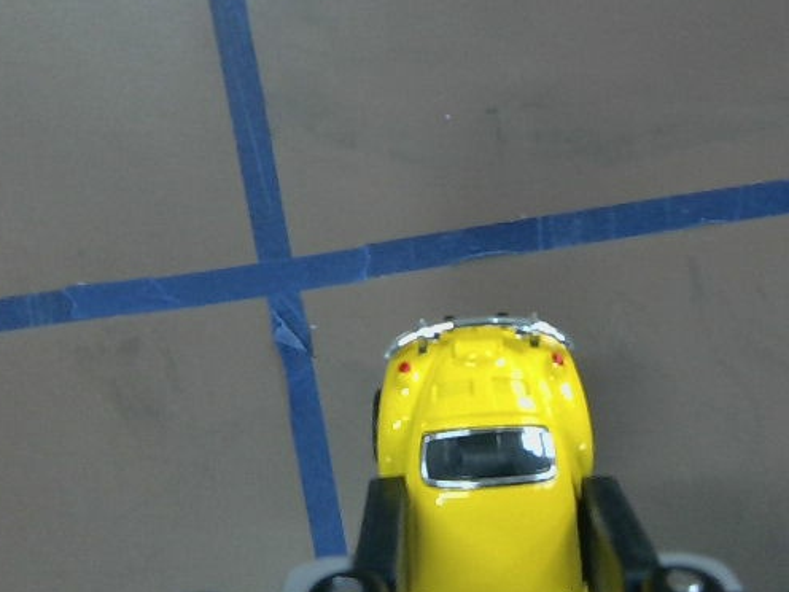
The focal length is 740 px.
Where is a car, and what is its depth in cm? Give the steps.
Pixel: (482, 417)
Endpoints: (379, 475), (589, 475)
Size in the image = 589 − 379 = 210 px
Actual size ≈ 4.5 cm
Depth = focal length × actual size ÷ size in the image = 740 × 4.5 ÷ 210 = 15.9 cm
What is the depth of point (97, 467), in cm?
22.5
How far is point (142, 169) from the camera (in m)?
0.211
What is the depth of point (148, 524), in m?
0.228
